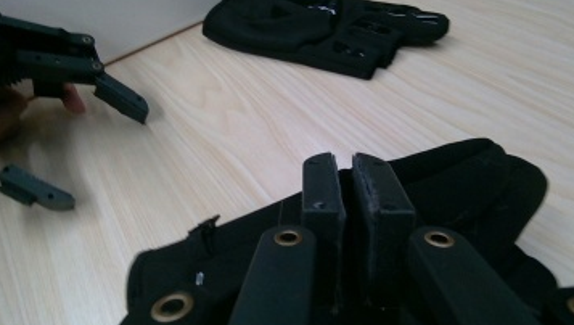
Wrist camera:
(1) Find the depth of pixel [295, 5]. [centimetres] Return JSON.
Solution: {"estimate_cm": 33.1}
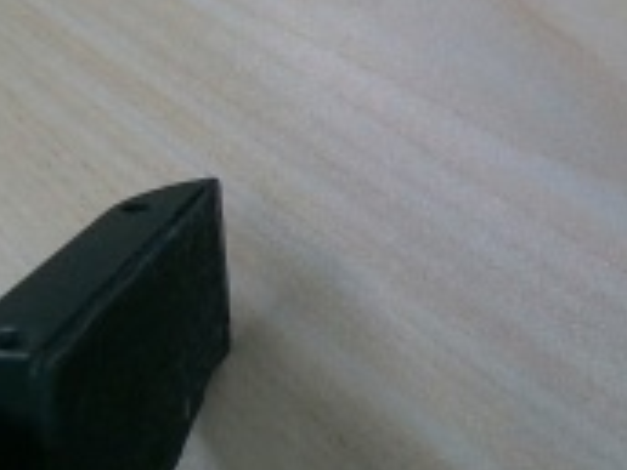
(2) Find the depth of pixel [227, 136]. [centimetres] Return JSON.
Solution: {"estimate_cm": 12.0}
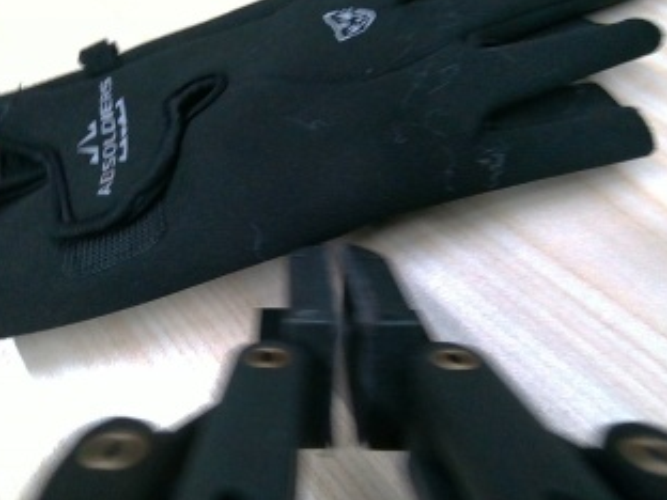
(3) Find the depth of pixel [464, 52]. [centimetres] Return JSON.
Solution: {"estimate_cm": 11.3}
